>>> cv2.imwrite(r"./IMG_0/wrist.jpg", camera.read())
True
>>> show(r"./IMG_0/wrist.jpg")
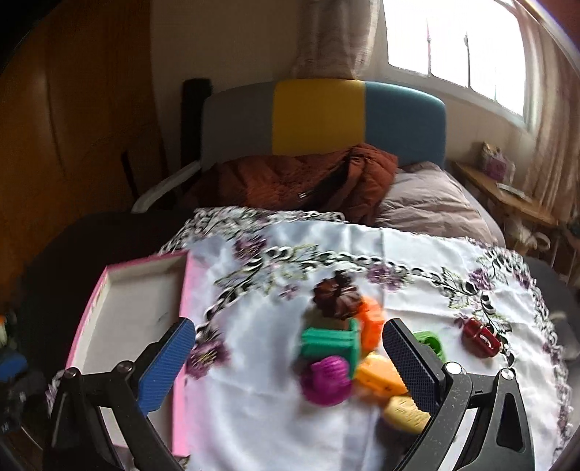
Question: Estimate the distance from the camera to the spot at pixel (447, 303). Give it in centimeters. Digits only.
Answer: 26.7

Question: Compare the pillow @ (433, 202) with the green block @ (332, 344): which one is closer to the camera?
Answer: green block

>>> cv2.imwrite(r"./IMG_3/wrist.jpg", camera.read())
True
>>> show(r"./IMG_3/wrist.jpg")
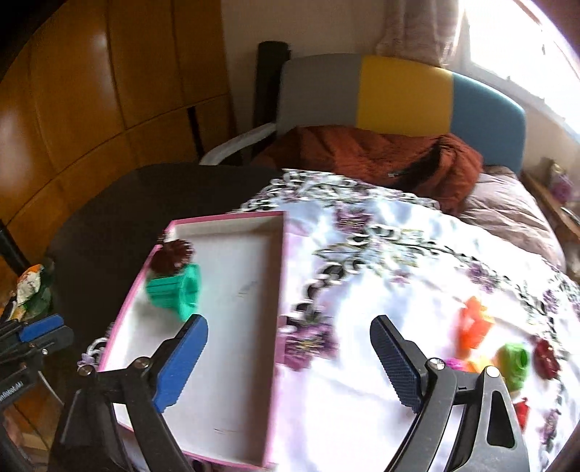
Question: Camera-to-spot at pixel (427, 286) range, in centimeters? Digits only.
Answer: 23.8

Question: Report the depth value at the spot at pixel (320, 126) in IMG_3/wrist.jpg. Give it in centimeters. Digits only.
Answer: 71.4

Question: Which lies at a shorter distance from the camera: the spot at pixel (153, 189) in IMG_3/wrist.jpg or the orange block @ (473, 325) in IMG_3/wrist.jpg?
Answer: orange block @ (473, 325) in IMG_3/wrist.jpg

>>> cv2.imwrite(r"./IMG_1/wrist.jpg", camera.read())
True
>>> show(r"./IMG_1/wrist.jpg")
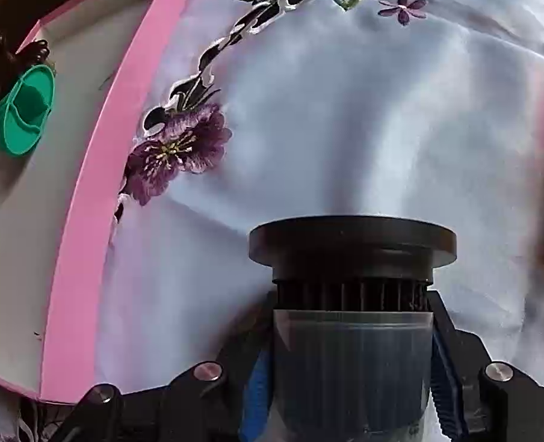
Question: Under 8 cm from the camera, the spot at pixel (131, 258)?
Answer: No

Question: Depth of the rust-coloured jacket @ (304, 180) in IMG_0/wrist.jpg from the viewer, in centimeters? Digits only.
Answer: 66.8

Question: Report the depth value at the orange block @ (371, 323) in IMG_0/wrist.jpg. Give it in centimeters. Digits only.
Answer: 21.8

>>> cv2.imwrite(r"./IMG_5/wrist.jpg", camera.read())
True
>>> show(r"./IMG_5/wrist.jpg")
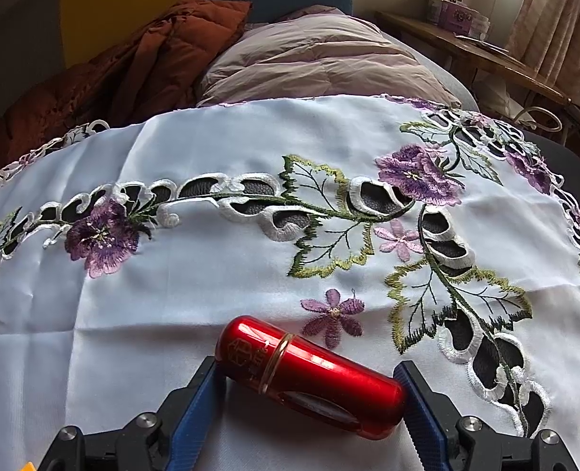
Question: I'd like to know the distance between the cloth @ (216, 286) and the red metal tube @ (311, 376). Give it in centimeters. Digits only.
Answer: 6.4

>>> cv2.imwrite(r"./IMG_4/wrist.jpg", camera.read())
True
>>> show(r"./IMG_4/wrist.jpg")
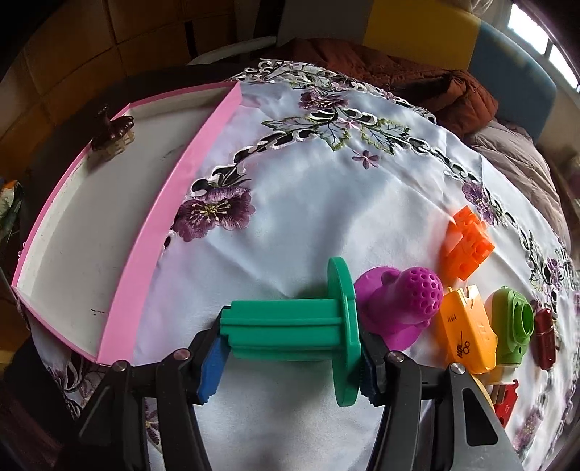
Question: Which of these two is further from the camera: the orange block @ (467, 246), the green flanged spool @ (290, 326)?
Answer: orange block

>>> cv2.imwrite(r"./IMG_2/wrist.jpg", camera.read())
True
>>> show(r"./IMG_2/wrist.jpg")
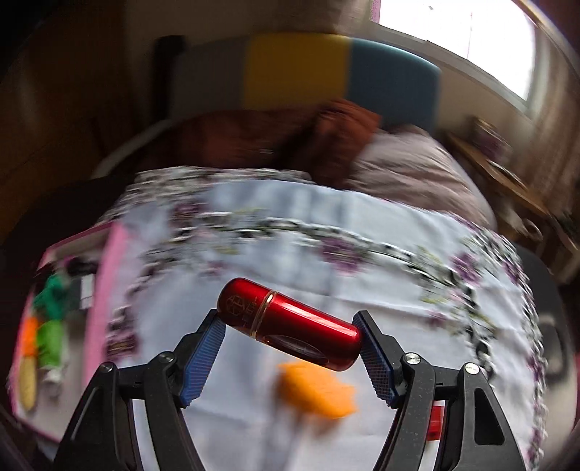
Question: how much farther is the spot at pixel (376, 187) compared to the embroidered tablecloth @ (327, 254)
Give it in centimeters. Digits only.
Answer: 17.5

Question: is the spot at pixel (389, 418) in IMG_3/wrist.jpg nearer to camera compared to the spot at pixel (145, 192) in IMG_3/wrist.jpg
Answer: Yes

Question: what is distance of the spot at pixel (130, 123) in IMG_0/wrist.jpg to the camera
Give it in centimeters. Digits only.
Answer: 94.7

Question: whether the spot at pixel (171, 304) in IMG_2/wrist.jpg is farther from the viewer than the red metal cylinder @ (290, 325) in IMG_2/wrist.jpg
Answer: Yes

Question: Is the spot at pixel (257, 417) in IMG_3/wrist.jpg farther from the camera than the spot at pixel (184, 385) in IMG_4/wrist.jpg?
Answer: Yes

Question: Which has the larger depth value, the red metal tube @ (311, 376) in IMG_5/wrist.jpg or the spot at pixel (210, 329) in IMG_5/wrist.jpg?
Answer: spot at pixel (210, 329) in IMG_5/wrist.jpg

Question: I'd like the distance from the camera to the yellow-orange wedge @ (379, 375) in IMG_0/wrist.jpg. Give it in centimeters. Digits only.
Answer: 17.6

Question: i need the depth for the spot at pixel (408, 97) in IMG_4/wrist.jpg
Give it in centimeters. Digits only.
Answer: 36.7

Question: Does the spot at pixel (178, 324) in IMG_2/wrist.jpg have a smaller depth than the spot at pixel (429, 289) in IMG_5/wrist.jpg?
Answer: No

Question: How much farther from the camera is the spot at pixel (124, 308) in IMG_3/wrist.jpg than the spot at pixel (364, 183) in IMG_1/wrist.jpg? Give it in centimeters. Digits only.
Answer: 6.6

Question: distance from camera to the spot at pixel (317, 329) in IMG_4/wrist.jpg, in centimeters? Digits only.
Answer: 8.9

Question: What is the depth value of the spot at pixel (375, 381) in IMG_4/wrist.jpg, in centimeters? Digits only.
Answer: 6.5

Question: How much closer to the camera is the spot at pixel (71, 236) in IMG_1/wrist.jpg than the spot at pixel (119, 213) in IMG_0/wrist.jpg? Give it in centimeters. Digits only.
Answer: 44.0

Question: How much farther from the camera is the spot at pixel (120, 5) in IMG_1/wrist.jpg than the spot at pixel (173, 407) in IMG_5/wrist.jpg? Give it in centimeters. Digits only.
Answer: 19.1

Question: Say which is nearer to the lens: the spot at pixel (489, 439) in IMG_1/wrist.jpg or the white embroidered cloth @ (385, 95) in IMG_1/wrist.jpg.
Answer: spot at pixel (489, 439) in IMG_1/wrist.jpg

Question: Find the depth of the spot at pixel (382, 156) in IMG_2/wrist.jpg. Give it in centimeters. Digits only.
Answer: 47.8

